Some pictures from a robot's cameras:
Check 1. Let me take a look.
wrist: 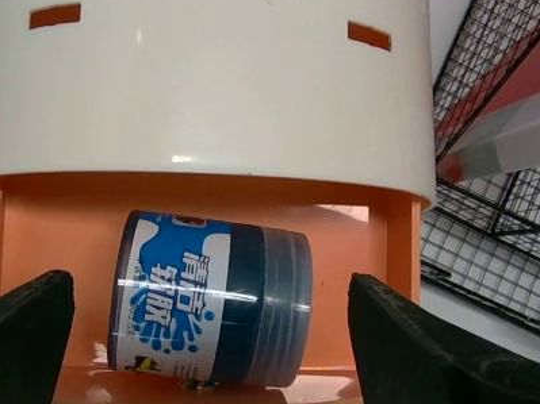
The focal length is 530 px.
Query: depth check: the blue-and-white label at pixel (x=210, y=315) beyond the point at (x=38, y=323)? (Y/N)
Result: Y
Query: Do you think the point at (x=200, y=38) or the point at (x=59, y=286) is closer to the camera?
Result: the point at (x=59, y=286)
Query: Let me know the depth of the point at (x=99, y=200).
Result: 9.5 inches
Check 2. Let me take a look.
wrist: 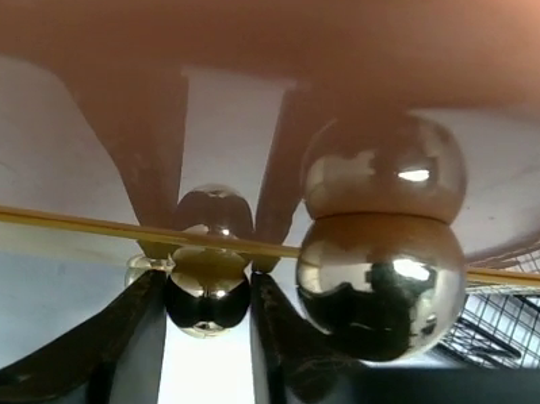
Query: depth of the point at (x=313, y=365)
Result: 3.2 inches
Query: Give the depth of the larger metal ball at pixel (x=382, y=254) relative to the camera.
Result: 3.6 inches
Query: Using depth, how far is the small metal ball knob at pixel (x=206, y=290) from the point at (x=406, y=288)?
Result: 2.3 inches
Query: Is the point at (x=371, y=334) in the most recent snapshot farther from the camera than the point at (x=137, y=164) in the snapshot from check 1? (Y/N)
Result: N
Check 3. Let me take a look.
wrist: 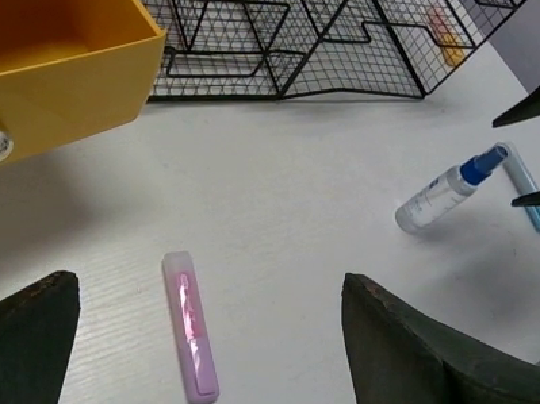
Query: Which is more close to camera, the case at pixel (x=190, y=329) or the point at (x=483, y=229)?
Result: the case at pixel (x=190, y=329)
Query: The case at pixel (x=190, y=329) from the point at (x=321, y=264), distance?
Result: 5.9 inches
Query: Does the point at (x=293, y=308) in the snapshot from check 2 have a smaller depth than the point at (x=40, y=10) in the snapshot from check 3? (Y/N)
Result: Y
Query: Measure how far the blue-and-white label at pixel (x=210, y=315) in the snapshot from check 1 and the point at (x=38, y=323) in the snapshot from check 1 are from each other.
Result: 2.8 inches
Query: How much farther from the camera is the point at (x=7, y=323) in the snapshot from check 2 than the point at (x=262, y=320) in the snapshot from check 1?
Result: 2.0 inches
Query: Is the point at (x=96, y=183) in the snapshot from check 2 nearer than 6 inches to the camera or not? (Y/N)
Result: Y
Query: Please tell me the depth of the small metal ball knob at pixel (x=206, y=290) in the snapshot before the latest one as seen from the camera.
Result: 5.3 inches
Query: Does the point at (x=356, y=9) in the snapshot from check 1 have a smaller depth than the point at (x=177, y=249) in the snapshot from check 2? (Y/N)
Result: N
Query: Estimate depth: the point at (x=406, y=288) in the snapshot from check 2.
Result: 3.5 inches
